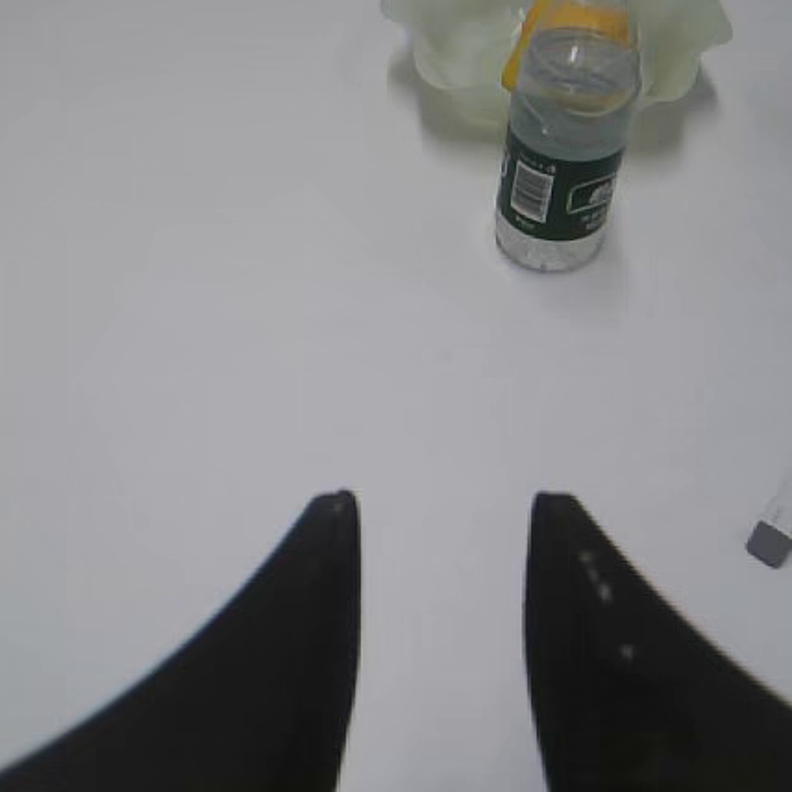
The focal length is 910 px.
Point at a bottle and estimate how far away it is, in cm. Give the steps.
Pixel: (576, 89)
Endpoints: (512, 91), (636, 98)
Span in pixels = √((636 − 512)² + (98 − 91)²) = 124 px
Real span ≈ 5.6 cm
Depth = focal length × real span ÷ span in pixels = 910 × 5.6 ÷ 124 = 41.1 cm
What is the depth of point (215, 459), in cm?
39.7
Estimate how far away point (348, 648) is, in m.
0.11
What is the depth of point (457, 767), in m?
0.32
